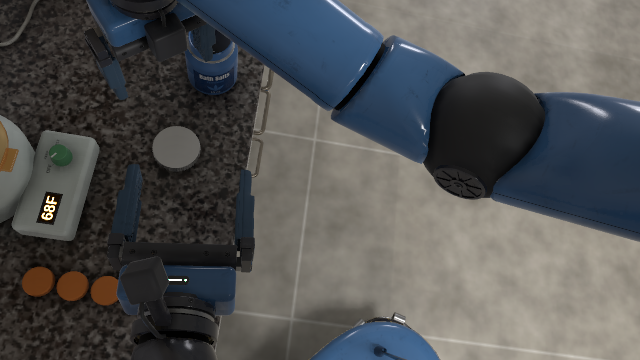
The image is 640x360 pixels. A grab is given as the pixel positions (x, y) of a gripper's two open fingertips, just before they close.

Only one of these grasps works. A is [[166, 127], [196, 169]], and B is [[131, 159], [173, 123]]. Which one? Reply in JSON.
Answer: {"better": "A", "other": "slips"}

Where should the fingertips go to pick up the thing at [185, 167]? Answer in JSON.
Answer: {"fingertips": [[147, 156], [206, 144]]}

